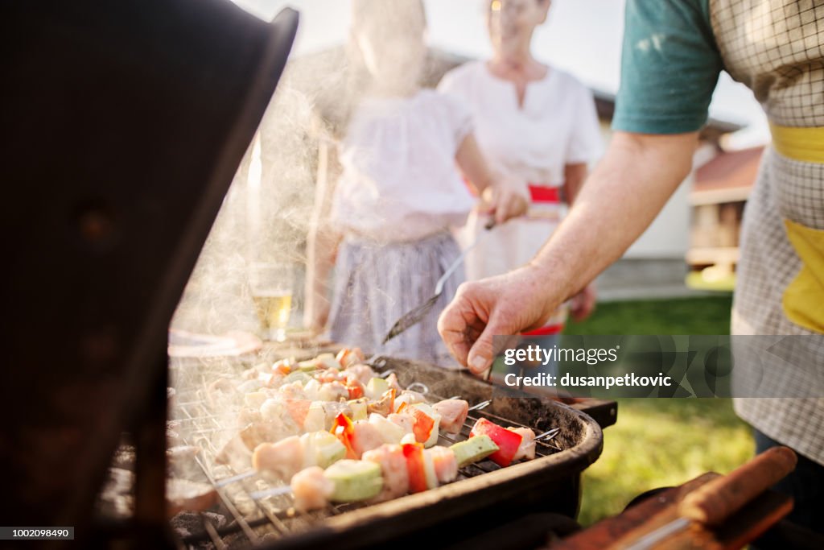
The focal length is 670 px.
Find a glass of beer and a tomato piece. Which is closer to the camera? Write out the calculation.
Glass of beer: pixel (273, 297), depth ≈ 114.5 cm
Tomato piece: pixel (415, 467), depth ≈ 67.6 cm
Comparison: 67.6 < 114.5
Closer to the camera: tomato piece
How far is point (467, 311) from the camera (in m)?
0.887
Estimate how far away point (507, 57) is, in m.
1.701
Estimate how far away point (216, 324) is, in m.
1.230
